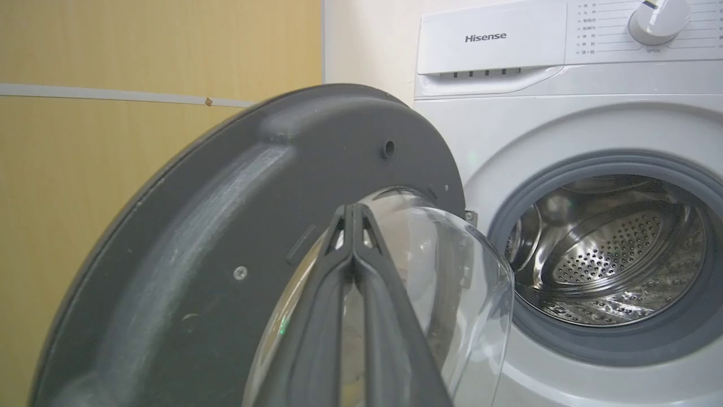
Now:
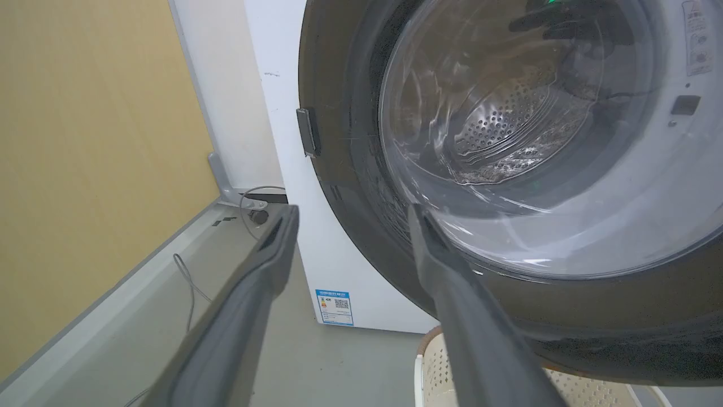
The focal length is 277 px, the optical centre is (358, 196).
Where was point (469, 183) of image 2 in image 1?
[560, 318]
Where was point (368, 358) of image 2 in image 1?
out of view
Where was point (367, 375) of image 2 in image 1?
out of view
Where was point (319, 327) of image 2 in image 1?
out of view
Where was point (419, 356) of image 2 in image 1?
out of view
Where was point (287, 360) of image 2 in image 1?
out of view
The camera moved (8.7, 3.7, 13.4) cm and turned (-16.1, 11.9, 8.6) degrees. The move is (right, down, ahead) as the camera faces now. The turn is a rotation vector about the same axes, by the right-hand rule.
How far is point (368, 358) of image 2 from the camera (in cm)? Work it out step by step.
In image 1: out of view, so can't triangulate
Depth by eye ≈ 56.7 cm
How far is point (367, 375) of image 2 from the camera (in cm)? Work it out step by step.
In image 1: out of view, so can't triangulate
Depth by eye ≈ 53.8 cm
